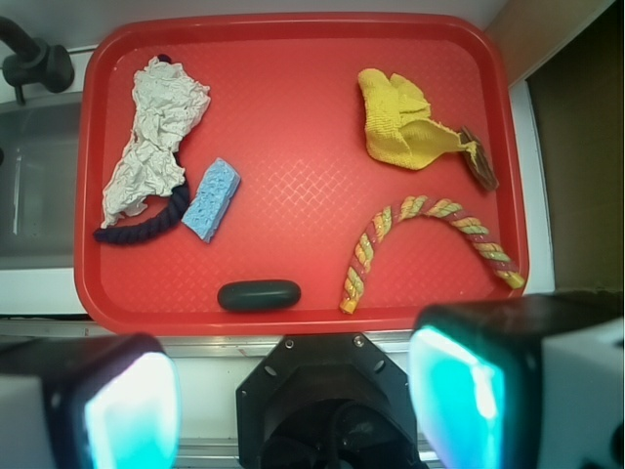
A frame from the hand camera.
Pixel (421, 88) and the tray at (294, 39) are 137 mm apart.
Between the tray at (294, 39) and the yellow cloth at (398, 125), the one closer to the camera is the yellow cloth.
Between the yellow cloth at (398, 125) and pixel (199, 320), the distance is 239 mm.
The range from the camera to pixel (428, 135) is 276 mm.
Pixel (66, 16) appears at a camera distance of 288 mm.
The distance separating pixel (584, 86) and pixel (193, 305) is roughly 394 mm.
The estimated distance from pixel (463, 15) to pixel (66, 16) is 398 mm.
